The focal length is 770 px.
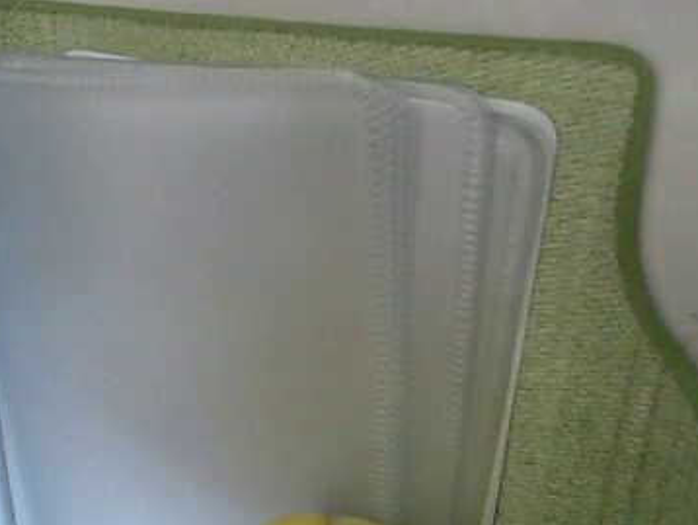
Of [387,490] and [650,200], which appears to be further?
[387,490]

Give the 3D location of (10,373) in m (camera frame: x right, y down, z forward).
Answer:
(-0.052, 0.017, 0.115)

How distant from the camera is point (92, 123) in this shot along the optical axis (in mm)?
95

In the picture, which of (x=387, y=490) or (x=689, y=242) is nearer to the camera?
(x=689, y=242)

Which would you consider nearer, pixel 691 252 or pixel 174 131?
pixel 691 252

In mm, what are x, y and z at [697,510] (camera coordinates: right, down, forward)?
(33, 23, 73)

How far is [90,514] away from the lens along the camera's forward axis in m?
0.117

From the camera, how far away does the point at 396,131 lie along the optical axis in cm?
7.7

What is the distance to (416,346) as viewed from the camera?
83 mm

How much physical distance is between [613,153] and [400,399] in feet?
0.115

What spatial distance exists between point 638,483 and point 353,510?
0.115 ft

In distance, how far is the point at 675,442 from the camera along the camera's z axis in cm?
7.2

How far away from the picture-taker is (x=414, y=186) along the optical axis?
78mm

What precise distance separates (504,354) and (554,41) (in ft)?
0.101

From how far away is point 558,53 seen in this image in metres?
0.070

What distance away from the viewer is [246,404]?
0.097m

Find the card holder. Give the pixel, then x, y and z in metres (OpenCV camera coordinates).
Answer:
[617, 395], at (0.026, 0.013, 0.074)
